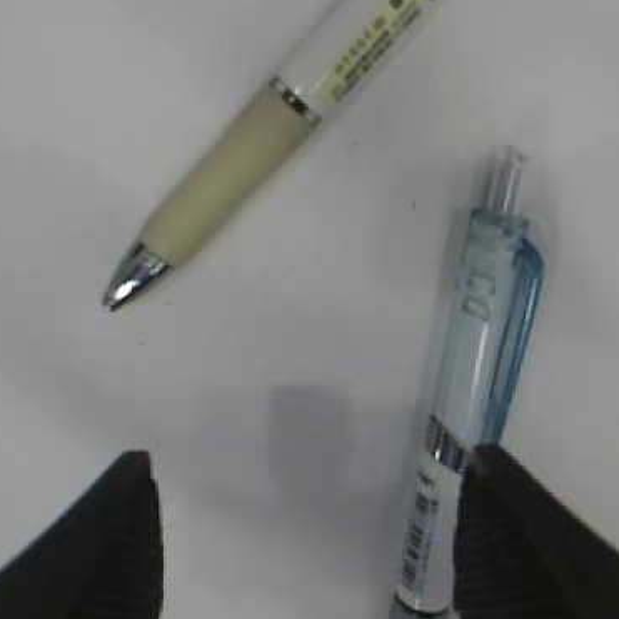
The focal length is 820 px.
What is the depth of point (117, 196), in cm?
16.2
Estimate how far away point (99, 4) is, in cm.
15.3
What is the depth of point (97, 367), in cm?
17.2
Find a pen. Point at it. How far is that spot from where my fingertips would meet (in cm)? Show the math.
Where the fingertips would meet: pixel (304, 472), depth ≈ 12.1 cm
Pen: pixel (384, 10), depth ≈ 14.2 cm
Ahead = object depth - fingertip depth = 14.2 - 12.1 = 2.1 cm
Right of the fingertips ≈ 1.4 cm
Down from the fingertips ≈ -7.5 cm
Distance = √(ahead² + right² + down²) = √(2.1² + 1.4² + (-7.5)²) = 7.9 cm
